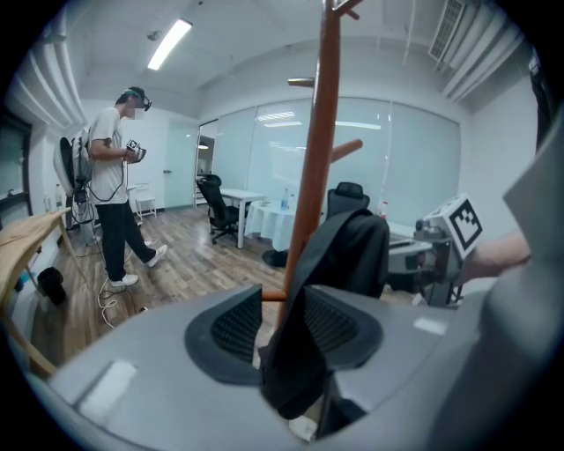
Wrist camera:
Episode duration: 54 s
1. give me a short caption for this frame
Gripper at a wooden coat rack
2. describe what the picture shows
A gripper with dark ribbed fingers is around a black cloth item by a wooden coat rack, in an office-like room where a person in a white top and headset stands on the left.
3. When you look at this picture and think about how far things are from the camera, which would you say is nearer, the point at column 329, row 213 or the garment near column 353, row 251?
The garment near column 353, row 251.
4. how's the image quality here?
It's a bright indoor fisheye shot with dark corners and a slightly soft look.
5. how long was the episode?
The episode lasted 54 s.
